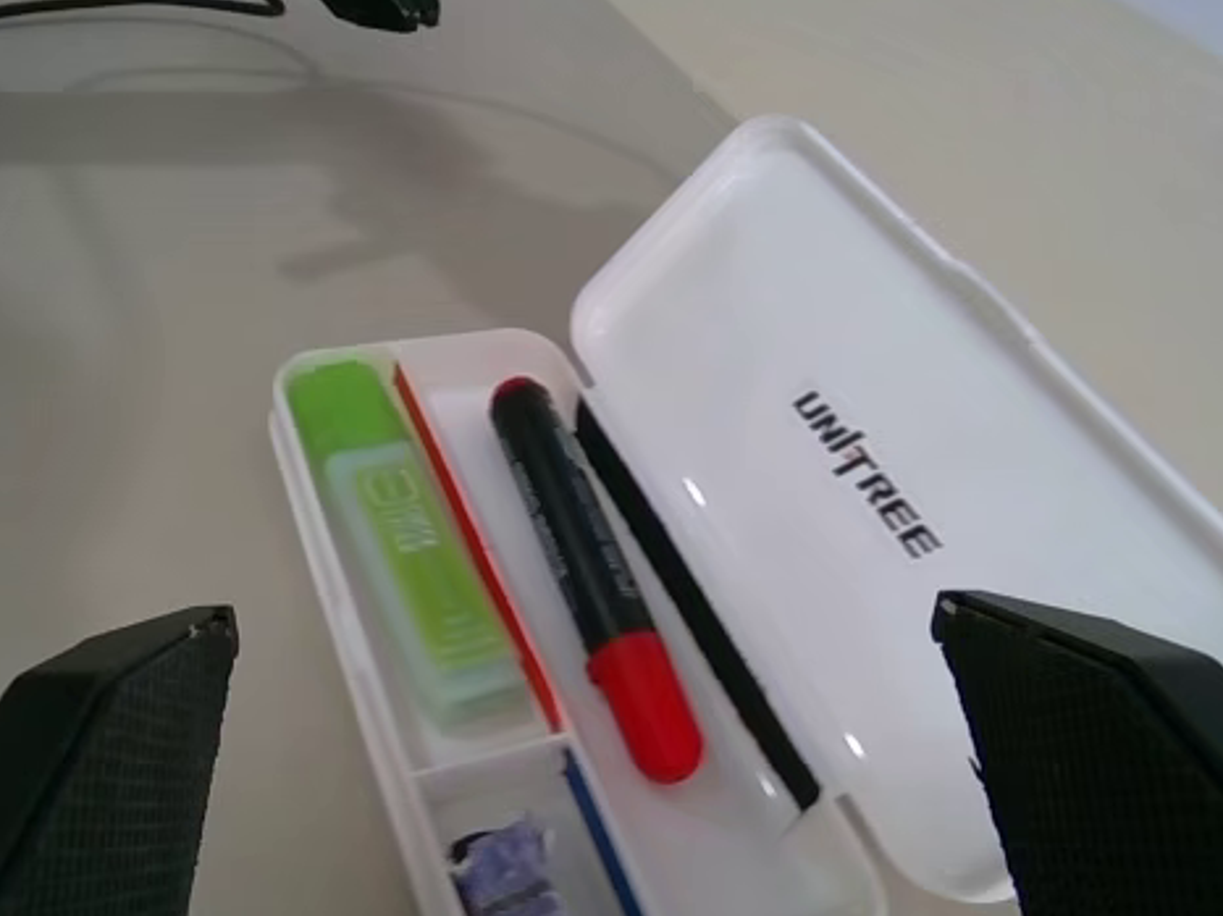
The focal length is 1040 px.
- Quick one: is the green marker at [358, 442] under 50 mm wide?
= yep
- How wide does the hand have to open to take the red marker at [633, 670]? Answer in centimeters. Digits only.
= 1.8
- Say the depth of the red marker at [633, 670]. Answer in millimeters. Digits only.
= 239
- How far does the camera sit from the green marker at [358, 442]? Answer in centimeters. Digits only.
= 27.4
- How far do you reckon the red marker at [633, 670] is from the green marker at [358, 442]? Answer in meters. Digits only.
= 0.095
